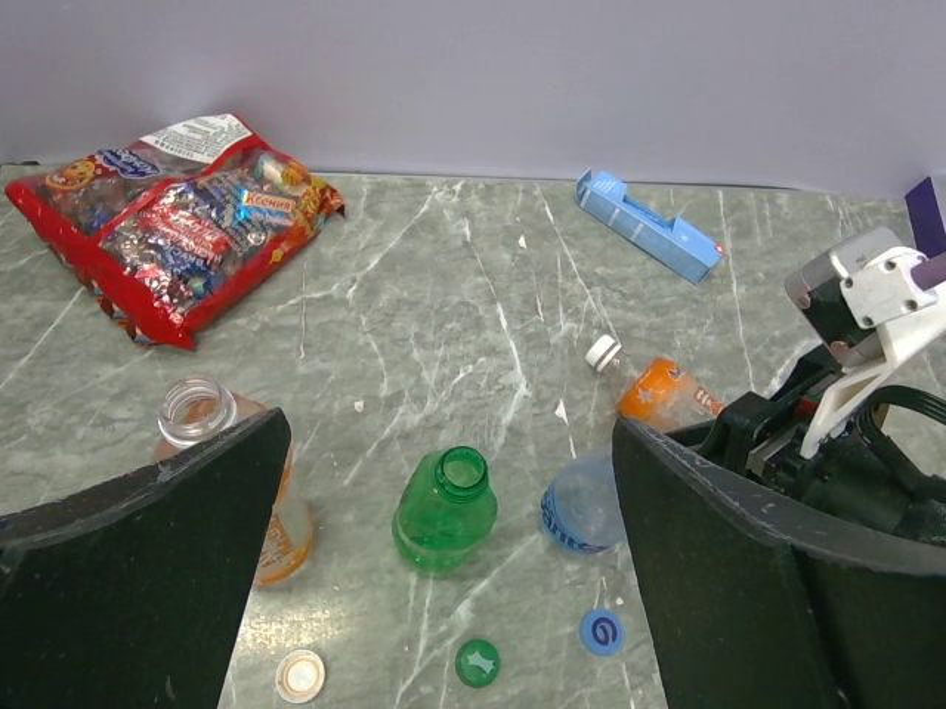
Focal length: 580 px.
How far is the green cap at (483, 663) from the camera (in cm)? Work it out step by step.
Real size ≈ 3.1 cm
Opposite edges: (456, 663), (500, 663)
Size in pixels = 500 - 456 = 44 px
Distance = focal length * real size / size in pixels = 580 * 3.1 / 44 = 40.9 cm
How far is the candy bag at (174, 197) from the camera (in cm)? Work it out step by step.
Real size ≈ 19.9 cm
Opposite edges: (82, 282), (249, 130)
Size in pixels = sqrt((249 - 82)^2 + (282 - 130)^2) = 226 px
Distance = focal length * real size / size in pixels = 580 * 19.9 / 226 = 51.1 cm
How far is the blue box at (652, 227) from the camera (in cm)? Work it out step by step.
Real size ≈ 17.4 cm
Opposite edges: (580, 178), (712, 268)
Size in pixels = sqrt((712 - 580)^2 + (268 - 178)^2) = 160 px
Distance = focal length * real size / size in pixels = 580 * 17.4 / 160 = 63.1 cm
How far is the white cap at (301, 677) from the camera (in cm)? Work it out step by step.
Real size ≈ 3.0 cm
Opposite edges: (277, 677), (324, 677)
Size in pixels = 324 - 277 = 47 px
Distance = focal length * real size / size in pixels = 580 * 3.0 / 47 = 37.0 cm
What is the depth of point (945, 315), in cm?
19.1
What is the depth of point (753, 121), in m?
0.643
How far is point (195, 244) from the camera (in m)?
0.478
